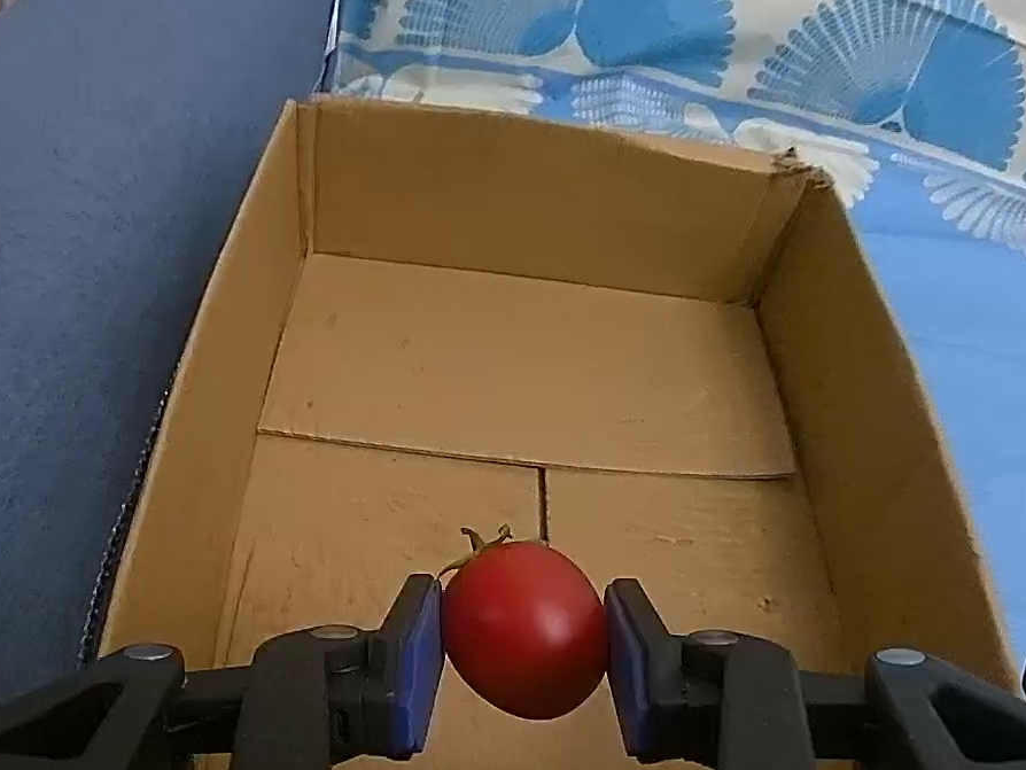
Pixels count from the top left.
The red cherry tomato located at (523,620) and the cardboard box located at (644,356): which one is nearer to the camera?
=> The red cherry tomato.
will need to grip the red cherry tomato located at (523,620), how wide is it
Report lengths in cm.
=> 3.2 cm.
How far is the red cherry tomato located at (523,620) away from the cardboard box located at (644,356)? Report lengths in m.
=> 0.334 m.
